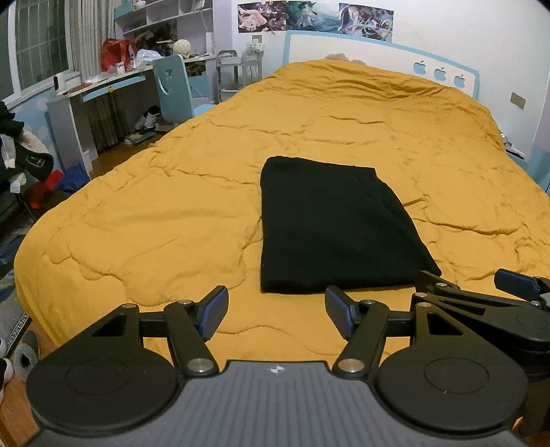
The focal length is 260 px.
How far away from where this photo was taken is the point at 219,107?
96.7 cm

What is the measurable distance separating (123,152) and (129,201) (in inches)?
78.75

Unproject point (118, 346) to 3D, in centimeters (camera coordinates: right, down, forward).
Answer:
(-4.7, 3.4, 6.3)

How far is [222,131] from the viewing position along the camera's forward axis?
781mm

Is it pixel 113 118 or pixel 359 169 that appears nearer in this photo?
pixel 359 169

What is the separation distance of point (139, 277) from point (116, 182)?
1.080 ft

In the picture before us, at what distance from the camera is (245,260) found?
38.6 centimetres

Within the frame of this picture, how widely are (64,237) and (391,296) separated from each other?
558 mm

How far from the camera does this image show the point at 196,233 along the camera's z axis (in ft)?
1.357

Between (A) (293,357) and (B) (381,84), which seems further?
(B) (381,84)

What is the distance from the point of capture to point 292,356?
274 millimetres

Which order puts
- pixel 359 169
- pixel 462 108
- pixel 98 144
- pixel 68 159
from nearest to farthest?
1. pixel 359 169
2. pixel 462 108
3. pixel 68 159
4. pixel 98 144

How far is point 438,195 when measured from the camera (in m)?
0.569

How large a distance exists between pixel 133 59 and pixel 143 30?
496 millimetres

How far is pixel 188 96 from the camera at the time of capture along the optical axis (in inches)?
43.65

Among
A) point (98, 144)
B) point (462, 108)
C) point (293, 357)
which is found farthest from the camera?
point (98, 144)

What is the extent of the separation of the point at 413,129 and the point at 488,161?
38.6cm

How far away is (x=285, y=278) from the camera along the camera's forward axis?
34.3cm

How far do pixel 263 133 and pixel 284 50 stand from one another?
4.704 feet

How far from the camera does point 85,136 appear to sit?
167.6 cm

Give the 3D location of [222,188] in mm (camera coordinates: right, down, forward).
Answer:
(-110, -97, 538)

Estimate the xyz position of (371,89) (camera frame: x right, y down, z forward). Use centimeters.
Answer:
(60.6, -90.5, 134.7)
